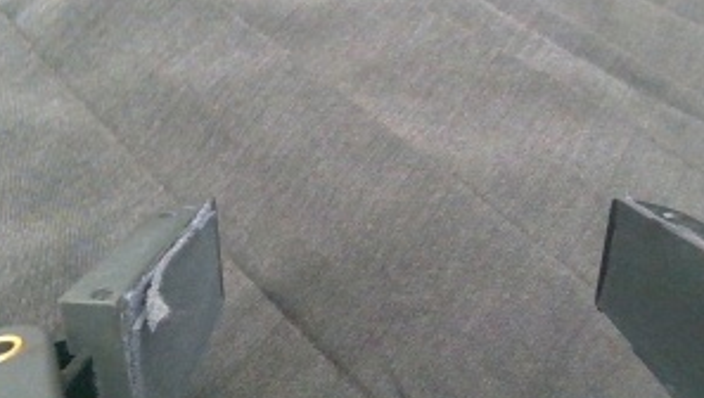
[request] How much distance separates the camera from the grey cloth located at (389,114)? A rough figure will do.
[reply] 17 cm.
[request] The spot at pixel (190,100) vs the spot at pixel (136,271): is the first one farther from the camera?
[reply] Yes.
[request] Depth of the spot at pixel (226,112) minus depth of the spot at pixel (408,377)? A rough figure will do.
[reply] 2 cm.
